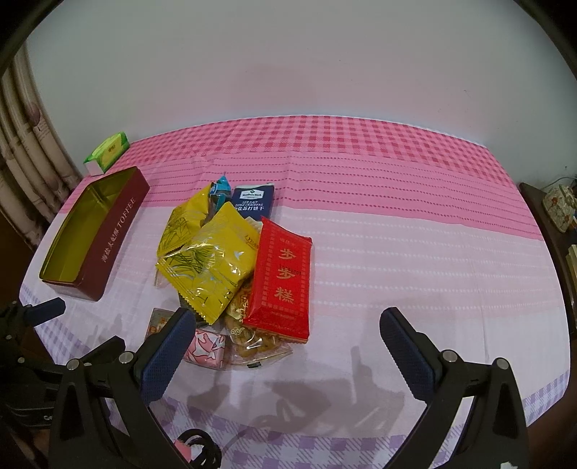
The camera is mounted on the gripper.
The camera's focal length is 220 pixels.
The distance from the camera to the red packet at [284, 278] is 18.8 centimetres.
Of the spot at pixel [246, 136] and the dark blue cracker pack at [252, 200], the camera is farther from the spot at pixel [246, 136].
A straight line from the pink wrapped sweet at [207, 346] to the red packet at [284, 278] would be 8.9 centimetres long.
The distance from the camera to the pink wrapped sweet at [207, 346] is 16.1 centimetres.
